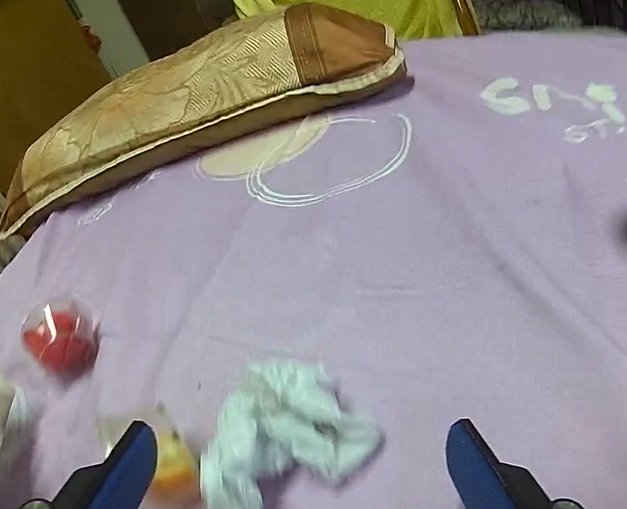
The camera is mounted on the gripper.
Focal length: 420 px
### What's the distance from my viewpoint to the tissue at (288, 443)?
14.3 centimetres from the camera.

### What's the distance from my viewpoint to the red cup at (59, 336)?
22.7 centimetres from the camera.

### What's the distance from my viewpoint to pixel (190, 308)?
25.3 centimetres from the camera.

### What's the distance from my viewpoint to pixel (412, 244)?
23.1 centimetres from the camera.

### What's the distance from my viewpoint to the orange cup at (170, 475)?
14.1 centimetres from the camera.

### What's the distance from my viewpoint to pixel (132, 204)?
41.5 centimetres from the camera.

